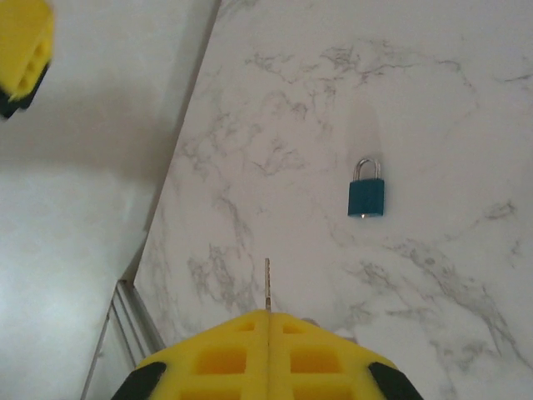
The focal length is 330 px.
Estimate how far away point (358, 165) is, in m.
0.238
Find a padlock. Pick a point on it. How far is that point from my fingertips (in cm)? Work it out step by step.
Where the fingertips would meet: pixel (268, 329), depth ≈ 9.3 cm
Padlock: pixel (367, 192), depth ≈ 21.8 cm
Forward = object depth - fingertip depth = 21.8 - 9.3 = 12.5 cm
Right of the fingertips ≈ 6.7 cm
Down from the fingertips ≈ -4.3 cm
Total distance = √(forward² + right² + down²) = √(12.5² + 6.7² + (-4.3)²) = 14.8 cm
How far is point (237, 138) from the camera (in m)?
0.383
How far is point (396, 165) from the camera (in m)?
0.216
